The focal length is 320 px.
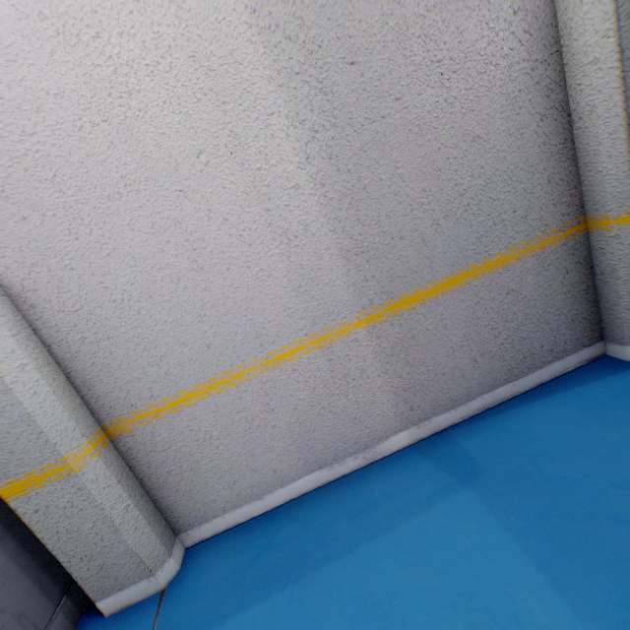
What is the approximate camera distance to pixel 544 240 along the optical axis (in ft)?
6.97

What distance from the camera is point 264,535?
2.10 meters

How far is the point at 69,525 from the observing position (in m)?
1.82

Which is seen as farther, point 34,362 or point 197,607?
point 197,607

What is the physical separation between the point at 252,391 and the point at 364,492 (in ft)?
3.32

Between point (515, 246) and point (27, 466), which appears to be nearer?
point (27, 466)

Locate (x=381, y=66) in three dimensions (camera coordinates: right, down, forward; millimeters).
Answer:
(366, -1368, 1733)

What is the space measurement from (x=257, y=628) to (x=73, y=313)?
1.94 metres

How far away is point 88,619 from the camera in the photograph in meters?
2.02

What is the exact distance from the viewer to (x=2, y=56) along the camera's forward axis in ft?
4.86

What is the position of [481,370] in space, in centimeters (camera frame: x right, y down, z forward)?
(121, 40, 228)

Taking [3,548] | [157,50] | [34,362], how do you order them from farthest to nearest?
[3,548] → [34,362] → [157,50]

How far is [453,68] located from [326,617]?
9.78ft

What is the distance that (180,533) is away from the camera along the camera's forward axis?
2213 millimetres

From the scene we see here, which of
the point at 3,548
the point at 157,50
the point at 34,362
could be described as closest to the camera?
the point at 157,50

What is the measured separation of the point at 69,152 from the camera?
1606 mm

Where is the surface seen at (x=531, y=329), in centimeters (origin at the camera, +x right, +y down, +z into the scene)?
(156, 10, 227)

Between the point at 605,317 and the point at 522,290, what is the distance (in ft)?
2.32

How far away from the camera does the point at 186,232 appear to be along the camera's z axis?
1776 millimetres

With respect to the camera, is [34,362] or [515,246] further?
[515,246]

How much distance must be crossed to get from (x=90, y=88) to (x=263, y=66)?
0.87 metres

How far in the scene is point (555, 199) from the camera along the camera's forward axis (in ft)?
6.79

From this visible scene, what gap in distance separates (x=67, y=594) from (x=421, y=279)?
3.07 meters
